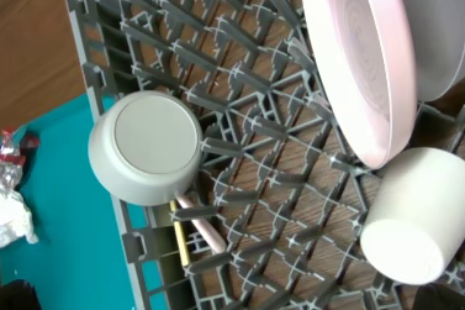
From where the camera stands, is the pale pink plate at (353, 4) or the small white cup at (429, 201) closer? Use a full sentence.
From the camera's viewpoint, the closer of the pale pink plate at (353, 4) and the small white cup at (429, 201) is the small white cup.

